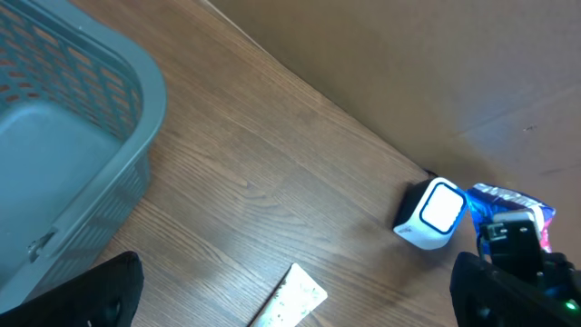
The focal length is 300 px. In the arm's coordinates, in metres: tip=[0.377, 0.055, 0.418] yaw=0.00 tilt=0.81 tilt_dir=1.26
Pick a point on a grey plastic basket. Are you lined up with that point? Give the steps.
Grey plastic basket: at (73, 66)
Going straight down, the gripper lands at: (208, 258)
Error right in the image: about -0.169 m
Error up in the image: about 0.193 m
Image right, in the arm's axes = (cos(yaw), sin(yaw)) = (cos(0.00), sin(0.00)) = (1.000, 0.000)
Image up, in the arm's axes = (-sin(yaw), cos(yaw)) = (0.000, 1.000)
Move = error right * image right + error up * image up = -0.169 * (1.000, 0.000) + 0.193 * (0.000, 1.000) = (-0.169, 0.193) m
Target = tip + move = (0.377, 0.055) + (-0.169, 0.193) = (0.208, 0.248) m
Length of the move = sqrt((-0.169)^2 + 0.193^2) = 0.257 m
Lined up (within 0.02 m)? 0.257 >= 0.02, so no
